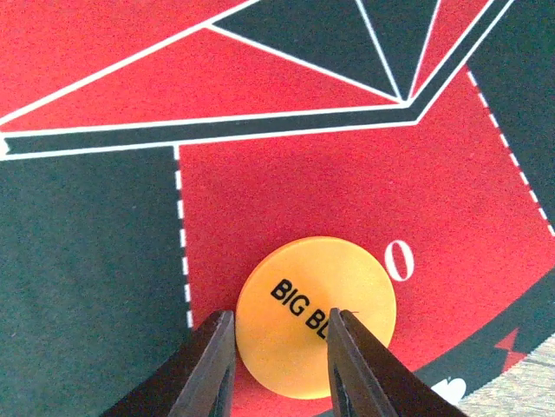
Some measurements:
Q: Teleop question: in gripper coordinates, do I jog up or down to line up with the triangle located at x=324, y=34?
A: up
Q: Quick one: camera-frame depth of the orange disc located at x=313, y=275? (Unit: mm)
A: roughly 94 mm
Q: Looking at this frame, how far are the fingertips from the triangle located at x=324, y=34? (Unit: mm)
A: roughly 82 mm
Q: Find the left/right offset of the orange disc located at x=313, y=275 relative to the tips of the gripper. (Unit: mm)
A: right by 9 mm
